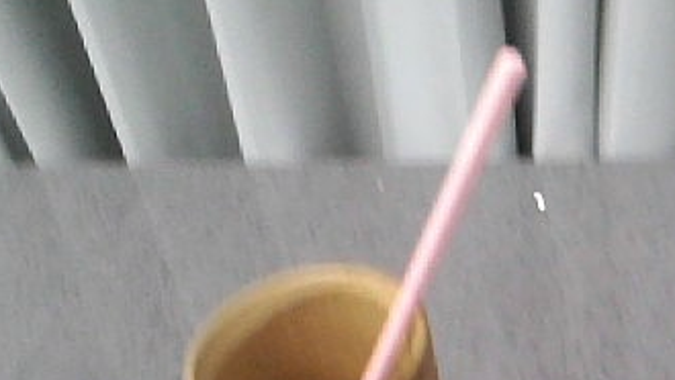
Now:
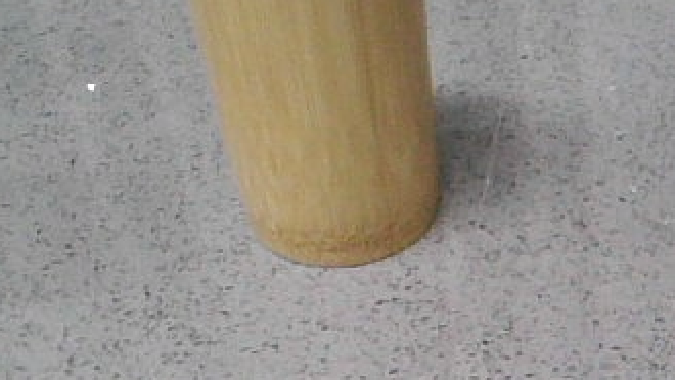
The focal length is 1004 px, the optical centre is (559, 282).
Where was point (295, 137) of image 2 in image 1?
out of view
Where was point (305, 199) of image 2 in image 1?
out of view
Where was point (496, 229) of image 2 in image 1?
out of view
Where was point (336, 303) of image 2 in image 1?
out of view
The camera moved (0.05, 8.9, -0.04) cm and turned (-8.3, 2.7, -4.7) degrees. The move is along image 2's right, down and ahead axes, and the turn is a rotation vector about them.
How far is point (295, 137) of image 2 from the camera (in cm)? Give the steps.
In image 1: out of view, so can't triangulate
Estimated depth ≈ 34.6 cm
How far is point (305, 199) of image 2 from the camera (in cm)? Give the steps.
In image 1: out of view, so can't triangulate
Estimated depth ≈ 36.6 cm
